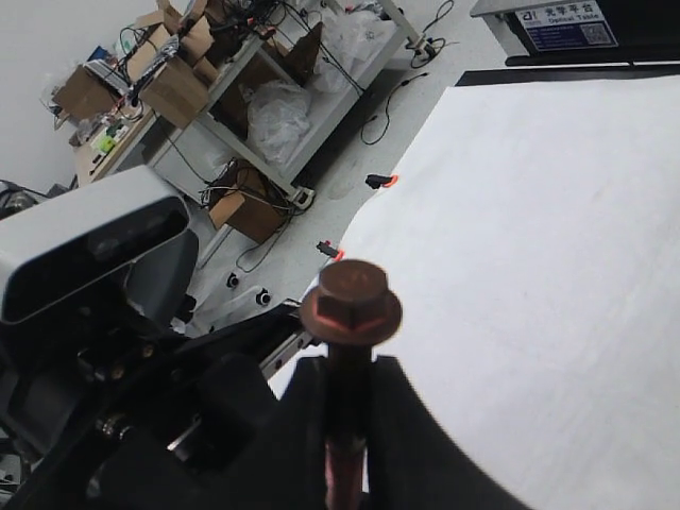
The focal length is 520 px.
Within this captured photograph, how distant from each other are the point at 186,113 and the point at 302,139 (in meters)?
0.56

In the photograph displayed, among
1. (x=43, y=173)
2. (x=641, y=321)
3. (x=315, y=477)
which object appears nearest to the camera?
(x=315, y=477)

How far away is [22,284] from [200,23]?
1.98m

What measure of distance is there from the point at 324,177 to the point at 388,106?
16.48 inches

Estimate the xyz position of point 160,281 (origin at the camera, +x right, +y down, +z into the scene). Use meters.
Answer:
(-0.682, 0.175, 1.888)

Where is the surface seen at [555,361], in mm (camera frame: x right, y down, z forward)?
(160, 101, 408)

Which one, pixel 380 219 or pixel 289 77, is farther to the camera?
pixel 289 77

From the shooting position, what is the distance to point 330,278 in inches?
3.83

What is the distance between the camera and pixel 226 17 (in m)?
1.96

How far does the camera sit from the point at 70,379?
16.8 cm

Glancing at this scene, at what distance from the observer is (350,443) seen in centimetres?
11.1

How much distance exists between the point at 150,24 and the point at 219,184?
2.578 ft

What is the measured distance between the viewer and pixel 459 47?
210.4 cm

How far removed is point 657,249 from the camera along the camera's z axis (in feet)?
1.32

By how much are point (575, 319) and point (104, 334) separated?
0.36 meters

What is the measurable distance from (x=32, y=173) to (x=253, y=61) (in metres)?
1.75

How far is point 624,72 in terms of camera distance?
524 mm

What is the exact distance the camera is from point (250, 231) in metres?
2.40

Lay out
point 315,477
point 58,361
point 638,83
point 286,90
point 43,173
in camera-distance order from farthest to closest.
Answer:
1. point 43,173
2. point 286,90
3. point 638,83
4. point 58,361
5. point 315,477

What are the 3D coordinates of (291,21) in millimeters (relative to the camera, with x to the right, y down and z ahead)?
(-247, -900, 2233)

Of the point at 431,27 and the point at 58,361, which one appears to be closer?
the point at 58,361

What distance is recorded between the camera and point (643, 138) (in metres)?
0.47

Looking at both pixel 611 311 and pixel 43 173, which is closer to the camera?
pixel 611 311
